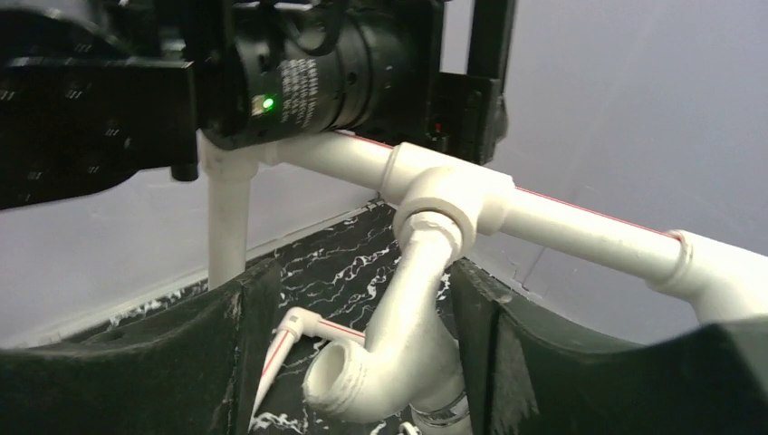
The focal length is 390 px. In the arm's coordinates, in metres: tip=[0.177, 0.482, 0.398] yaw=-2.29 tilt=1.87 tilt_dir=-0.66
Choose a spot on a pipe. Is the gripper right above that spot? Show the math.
Pipe: at (363, 381)
Where the gripper would land: below the image
Offset right in the image ≈ 0.002 m
Offset up in the image ≈ -0.048 m (measured parallel to the ground, though from here the point appears above the landing spot)
Image right, in the arm's axes = (cos(yaw), sin(yaw)) = (cos(-2.29), sin(-2.29)) = (-0.659, -0.752)
Image up, in the arm's axes = (-sin(yaw), cos(yaw)) = (0.752, -0.659)
Move = offset right × image right + offset up × image up = 0.002 × (-0.659, -0.752) + (-0.048) × (0.752, -0.659) = (-0.037, 0.030) m
New position = tip + move = (0.177, 0.482) + (-0.037, 0.030) = (0.140, 0.512) m
Distance to move = √((-0.037)² + 0.030²) = 0.048 m
Lined up (within 0.02 m)? 0.048 ≥ 0.02, so no
